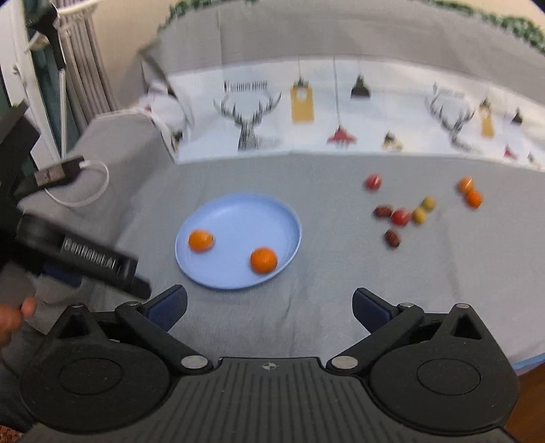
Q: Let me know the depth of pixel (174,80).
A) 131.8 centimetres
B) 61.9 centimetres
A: B
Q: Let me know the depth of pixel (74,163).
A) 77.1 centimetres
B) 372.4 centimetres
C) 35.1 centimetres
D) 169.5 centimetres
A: C
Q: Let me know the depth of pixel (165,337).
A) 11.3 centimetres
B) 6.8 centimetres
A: B
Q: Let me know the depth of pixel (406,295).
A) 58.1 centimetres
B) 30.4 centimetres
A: B
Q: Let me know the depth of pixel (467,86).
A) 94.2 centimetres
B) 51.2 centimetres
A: B
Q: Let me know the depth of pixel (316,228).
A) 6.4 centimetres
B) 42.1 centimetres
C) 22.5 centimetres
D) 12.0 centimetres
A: B
